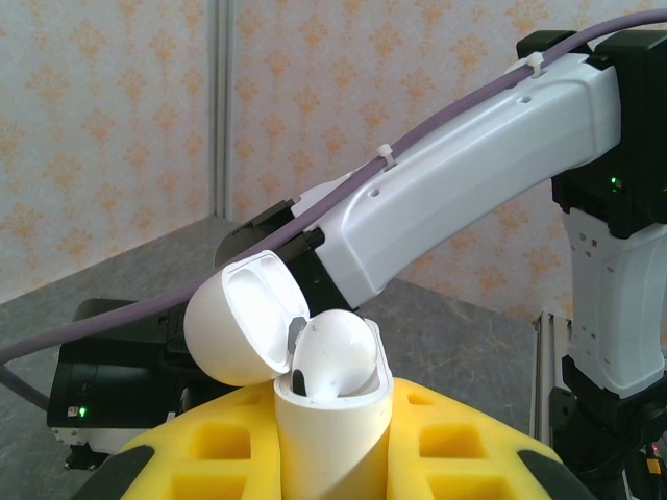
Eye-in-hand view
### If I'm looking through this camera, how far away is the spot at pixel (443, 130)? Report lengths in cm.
22.1 cm

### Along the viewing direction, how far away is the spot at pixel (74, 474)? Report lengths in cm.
37.5 cm

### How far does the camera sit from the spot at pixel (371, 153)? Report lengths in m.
0.783 m

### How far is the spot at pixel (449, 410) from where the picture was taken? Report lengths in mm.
78 mm

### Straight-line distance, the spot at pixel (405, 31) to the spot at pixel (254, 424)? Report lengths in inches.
29.2 in

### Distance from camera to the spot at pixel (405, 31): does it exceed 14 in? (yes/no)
Yes

